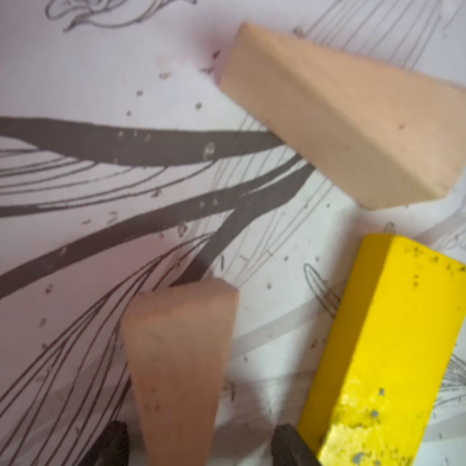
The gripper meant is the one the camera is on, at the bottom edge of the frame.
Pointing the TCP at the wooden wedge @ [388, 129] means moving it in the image up.
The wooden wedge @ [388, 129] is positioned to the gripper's right.
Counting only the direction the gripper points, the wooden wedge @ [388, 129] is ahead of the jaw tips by 1.5 centimeters.
